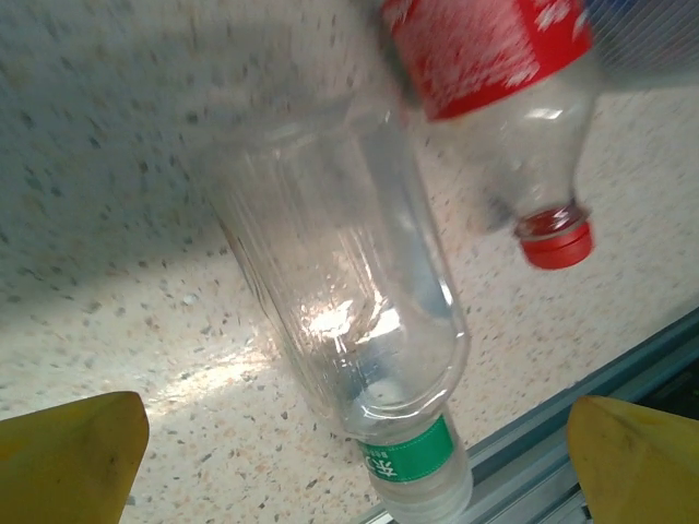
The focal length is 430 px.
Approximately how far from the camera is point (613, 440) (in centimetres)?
7.8

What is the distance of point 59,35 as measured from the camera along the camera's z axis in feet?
0.401

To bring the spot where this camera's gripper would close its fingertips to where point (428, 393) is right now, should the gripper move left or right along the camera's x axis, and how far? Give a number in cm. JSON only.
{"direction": "right", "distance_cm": 2.4}

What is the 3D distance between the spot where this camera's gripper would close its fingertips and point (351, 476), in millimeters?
122

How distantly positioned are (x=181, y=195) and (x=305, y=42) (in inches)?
2.84

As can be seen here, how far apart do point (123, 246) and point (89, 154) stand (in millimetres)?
30

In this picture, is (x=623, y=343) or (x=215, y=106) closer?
(x=215, y=106)

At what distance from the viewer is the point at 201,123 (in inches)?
5.65

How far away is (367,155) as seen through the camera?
11.1cm

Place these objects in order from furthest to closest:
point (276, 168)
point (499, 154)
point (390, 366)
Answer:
point (499, 154) > point (390, 366) > point (276, 168)

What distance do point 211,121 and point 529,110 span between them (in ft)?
0.353

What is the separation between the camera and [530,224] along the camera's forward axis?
182mm

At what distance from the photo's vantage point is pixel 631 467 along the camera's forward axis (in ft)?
0.238

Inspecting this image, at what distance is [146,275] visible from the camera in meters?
0.143

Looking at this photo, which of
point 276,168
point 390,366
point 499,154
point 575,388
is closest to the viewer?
point 276,168

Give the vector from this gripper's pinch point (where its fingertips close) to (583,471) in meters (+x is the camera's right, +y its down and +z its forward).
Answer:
(0.047, 0.009, -0.006)

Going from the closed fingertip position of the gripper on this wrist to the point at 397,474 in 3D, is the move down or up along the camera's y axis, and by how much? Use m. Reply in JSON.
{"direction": "down", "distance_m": 0.043}

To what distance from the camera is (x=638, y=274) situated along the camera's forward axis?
0.283 meters

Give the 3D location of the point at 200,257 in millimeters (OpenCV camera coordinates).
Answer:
(-53, -2, 150)

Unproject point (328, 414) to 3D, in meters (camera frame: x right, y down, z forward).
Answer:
(-0.007, 0.050, 0.138)

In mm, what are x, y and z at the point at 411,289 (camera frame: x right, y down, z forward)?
(18, 8, 124)

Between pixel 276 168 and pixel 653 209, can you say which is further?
pixel 653 209

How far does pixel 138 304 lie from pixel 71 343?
0.023 m

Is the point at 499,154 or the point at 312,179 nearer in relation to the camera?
the point at 312,179

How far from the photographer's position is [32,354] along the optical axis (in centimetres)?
13.1

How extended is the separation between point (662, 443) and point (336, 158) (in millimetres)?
87
